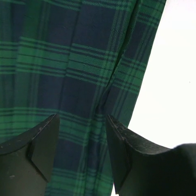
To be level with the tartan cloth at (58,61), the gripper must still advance 0.080m.
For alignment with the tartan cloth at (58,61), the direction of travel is left.
